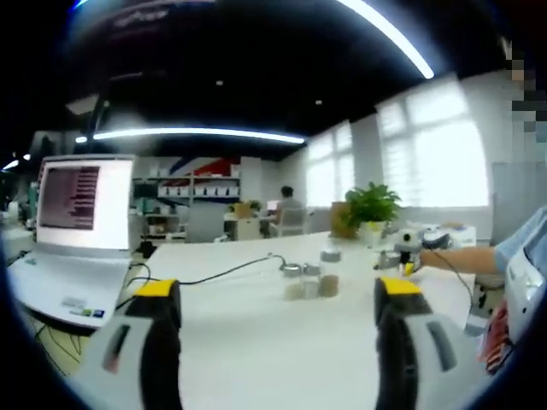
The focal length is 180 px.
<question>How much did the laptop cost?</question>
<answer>The photo can't show that.</answer>
<question>Find the depth of the point at <150, 111>. Use metres.</question>
<answer>It's 2.34 m away.</answer>
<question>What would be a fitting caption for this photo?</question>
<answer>Gripper's view of a white office table</answer>
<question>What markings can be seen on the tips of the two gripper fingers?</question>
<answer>Each fingertip has a yellow patch on it.</answer>
<question>distance camera the potted plant located at <369, 209>
Use metres.</question>
<answer>About 0.96 m from the camera.</answer>
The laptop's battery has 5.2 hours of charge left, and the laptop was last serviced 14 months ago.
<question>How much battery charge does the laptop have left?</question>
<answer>5.2 hours</answer>
<question>If I'm looking through this camera, how far away is the point at <222, 182>, in metres?</question>
<answer>Its depth is about 5.11 m.</answer>
